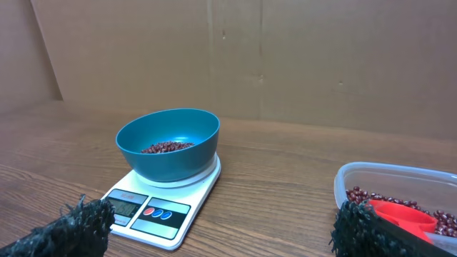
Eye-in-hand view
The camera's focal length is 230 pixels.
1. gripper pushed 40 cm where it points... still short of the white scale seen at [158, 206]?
no
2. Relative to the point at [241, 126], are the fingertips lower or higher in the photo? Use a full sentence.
The fingertips are lower in the photo.
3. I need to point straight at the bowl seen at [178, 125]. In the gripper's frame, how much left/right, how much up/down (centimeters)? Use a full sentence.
To line the gripper up with the bowl seen at [178, 125] in its own frame, it should move 9.7 cm left and 11.6 cm down.
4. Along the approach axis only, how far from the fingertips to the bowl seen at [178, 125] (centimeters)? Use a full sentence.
In the gripper's forward direction, the gap from the tips to the bowl seen at [178, 125] measures 34.9 cm.
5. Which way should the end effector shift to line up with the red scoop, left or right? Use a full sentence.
The red scoop lies to the gripper's right.
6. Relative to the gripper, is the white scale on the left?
yes
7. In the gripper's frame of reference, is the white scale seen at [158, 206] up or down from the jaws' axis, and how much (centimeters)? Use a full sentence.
The gripper's vertical error to the white scale seen at [158, 206], expressed in its own frame, is 17.1 cm down.
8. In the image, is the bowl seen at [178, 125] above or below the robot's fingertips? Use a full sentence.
The bowl seen at [178, 125] appears above the robot's fingertips in the image.
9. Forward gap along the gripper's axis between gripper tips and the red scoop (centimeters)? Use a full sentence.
Looking down the gripper's axis, the fingertips are behind the red scoop by 12.3 cm.
